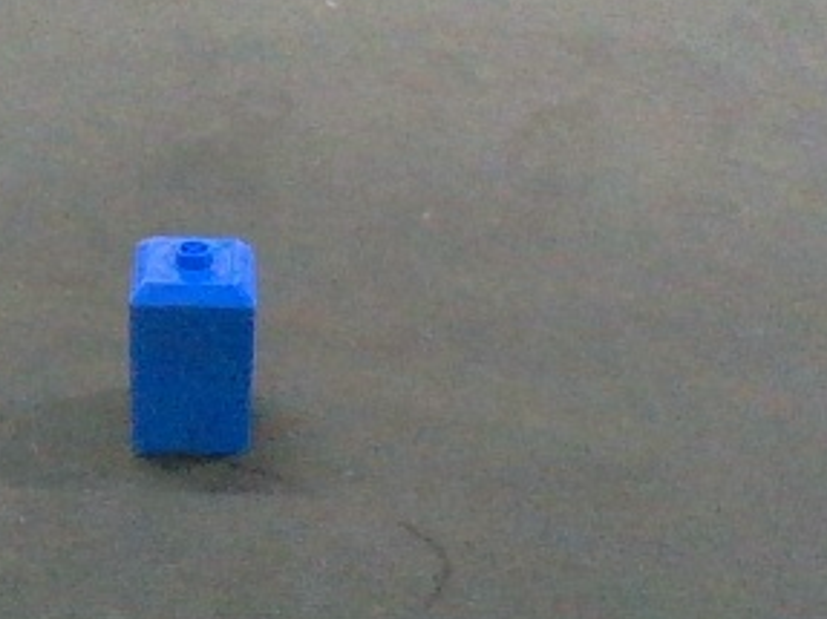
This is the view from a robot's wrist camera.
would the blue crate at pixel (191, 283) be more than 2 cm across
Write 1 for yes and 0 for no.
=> 1
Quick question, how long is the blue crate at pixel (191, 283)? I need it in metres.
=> 0.083
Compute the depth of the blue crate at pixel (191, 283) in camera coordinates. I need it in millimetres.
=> 422
